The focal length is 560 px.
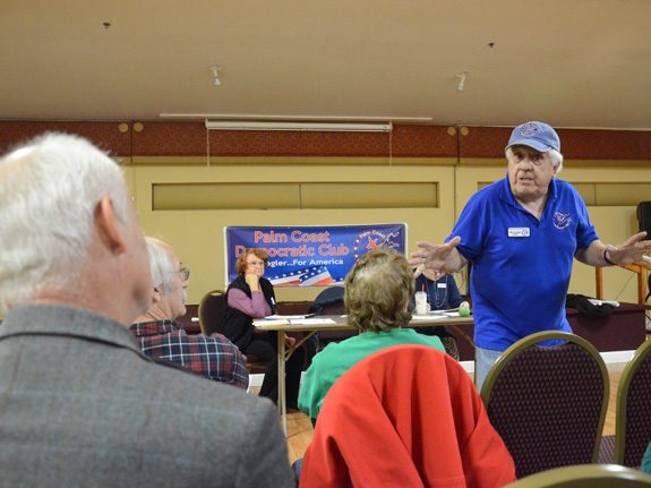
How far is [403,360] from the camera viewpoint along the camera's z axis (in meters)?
1.21

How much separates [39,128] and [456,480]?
22.8 feet

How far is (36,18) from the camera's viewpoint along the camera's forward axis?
16.8 ft

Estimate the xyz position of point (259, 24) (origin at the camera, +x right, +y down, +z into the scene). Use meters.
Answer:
(-0.63, -2.09, 5.39)

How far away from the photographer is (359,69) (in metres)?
6.16

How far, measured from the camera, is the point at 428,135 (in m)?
7.48

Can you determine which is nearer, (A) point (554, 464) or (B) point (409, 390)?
(B) point (409, 390)

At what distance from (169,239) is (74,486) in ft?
22.1

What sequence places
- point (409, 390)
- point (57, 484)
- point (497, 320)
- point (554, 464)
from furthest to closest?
point (497, 320)
point (554, 464)
point (409, 390)
point (57, 484)

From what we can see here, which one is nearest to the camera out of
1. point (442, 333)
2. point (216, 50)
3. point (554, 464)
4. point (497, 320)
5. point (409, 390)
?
point (409, 390)

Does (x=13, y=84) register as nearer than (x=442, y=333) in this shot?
No

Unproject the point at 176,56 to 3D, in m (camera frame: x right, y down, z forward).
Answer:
(-1.52, -1.91, 5.76)

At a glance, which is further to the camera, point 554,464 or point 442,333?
point 442,333

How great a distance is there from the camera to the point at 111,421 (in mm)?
531

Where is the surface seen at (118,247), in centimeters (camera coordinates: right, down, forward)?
(-23, 0, 64)

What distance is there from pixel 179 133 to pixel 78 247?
265 inches

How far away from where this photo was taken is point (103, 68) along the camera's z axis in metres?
5.87

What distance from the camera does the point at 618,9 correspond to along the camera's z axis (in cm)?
545

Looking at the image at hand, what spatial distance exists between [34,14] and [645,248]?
17.3 ft

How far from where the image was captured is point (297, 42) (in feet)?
18.6

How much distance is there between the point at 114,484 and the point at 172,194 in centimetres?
689

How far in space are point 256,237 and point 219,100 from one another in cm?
168

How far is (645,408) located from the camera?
1.55m
